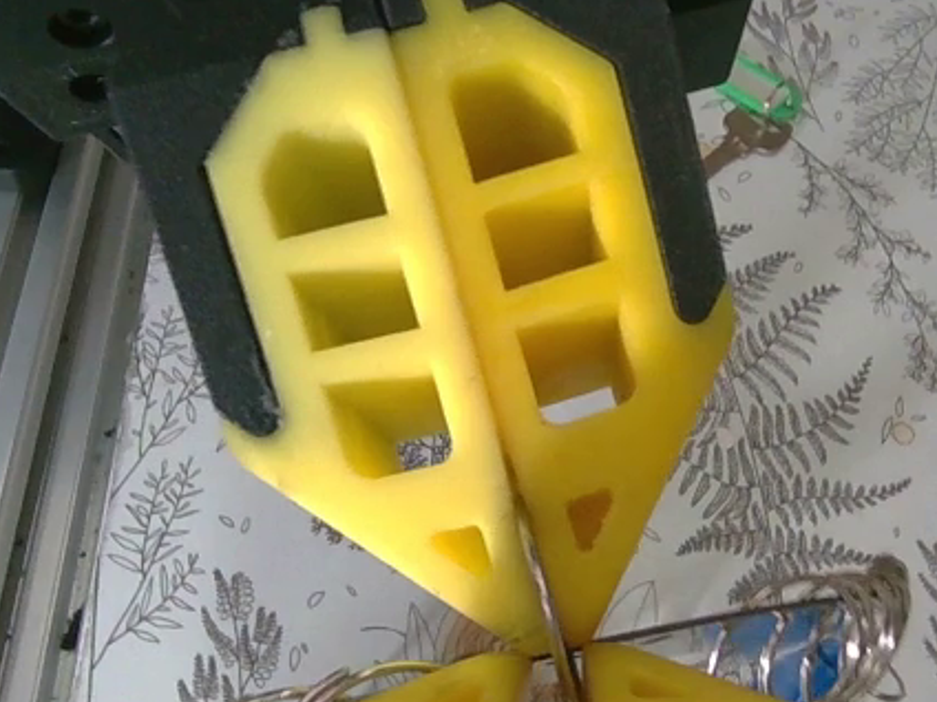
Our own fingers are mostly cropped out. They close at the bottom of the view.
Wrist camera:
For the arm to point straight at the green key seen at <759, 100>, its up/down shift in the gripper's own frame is 0.8 in up.
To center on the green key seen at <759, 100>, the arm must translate right.
